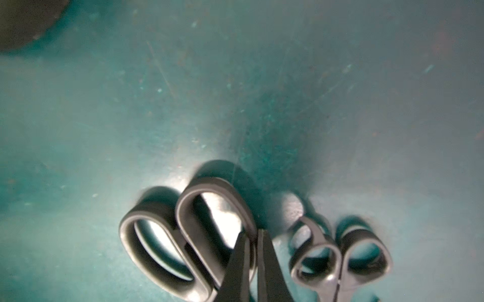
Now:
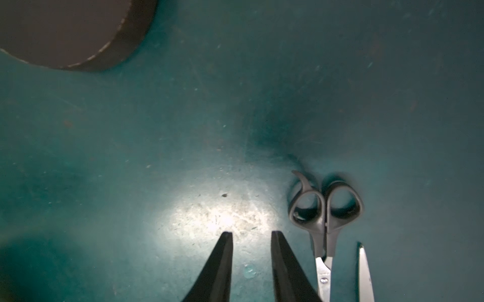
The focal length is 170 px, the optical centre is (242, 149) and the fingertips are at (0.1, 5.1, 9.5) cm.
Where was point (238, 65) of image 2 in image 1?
[226, 55]
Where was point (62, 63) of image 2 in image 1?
out of view
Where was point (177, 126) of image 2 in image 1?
[133, 142]
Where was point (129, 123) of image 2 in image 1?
[61, 133]
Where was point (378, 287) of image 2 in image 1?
out of view
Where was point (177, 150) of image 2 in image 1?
[134, 176]
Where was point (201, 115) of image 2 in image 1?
[169, 129]
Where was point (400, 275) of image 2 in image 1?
out of view
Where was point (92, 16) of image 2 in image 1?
out of view
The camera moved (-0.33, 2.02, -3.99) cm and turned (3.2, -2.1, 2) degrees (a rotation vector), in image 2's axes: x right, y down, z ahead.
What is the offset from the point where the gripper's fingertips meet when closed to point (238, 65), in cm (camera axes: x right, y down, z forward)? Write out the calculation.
In image 1: (226, 55)
Lens distortion: small
Without the rotation = (226, 55) rotated by (-3.2, 2.1, -2) degrees = (230, 68)
Disparity in x = 230 − 238 = -8 px, too small to triangulate
Depth by eye ≈ 11.7 cm
Right of the camera ≈ -0.3 cm
Down from the camera ≈ -5.4 cm
From the fingertips = (right, down, depth) − fingertips = (-0.3, -5.4, 11.7) − (0.1, 5.1, 9.5) = (-0.4, -10.5, 2.2) cm
Between the fingers? no
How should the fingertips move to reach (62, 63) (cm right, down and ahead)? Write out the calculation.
In image 1: out of view, so can't triangulate
Depth by eye ≈ 10.5 cm
Right of the camera ≈ -11.2 cm
Down from the camera ≈ -5.0 cm
From the fingertips = (right, down, depth) − fingertips = (-11.2, -5.0, 10.5) − (0.1, 5.1, 9.5) = (-11.3, -10.1, 1.0) cm
Between the fingers? no
